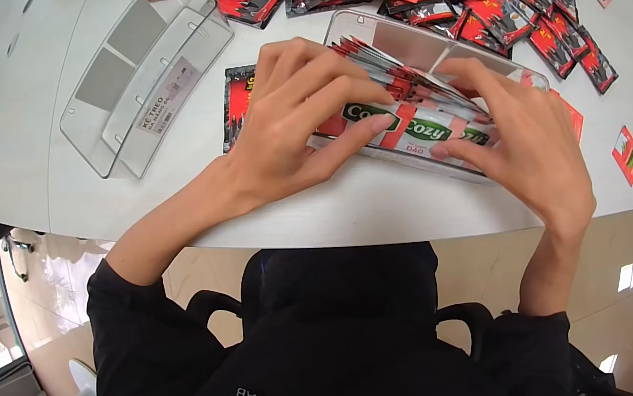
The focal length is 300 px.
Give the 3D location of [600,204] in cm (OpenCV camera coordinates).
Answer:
(39.5, 1.8, 27.3)

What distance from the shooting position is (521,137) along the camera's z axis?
160 mm

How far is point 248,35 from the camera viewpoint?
0.293 metres

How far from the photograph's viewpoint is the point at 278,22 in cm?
29.4

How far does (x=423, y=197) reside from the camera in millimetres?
282

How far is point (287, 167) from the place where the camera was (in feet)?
0.648

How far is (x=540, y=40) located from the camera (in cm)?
26.2

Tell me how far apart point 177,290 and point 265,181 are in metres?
1.048

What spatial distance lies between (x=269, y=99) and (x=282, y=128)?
0.023 metres

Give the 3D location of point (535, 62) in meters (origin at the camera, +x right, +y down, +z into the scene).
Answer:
(0.271, -0.173, 0.269)

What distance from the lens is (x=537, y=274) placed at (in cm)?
24.2

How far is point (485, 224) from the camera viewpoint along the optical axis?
27.9 centimetres

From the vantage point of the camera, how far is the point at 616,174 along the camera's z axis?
0.861 ft

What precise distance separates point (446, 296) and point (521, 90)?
108.7cm

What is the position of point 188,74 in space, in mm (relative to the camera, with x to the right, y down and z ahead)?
(-140, -124, 271)

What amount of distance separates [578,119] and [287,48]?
0.369 meters
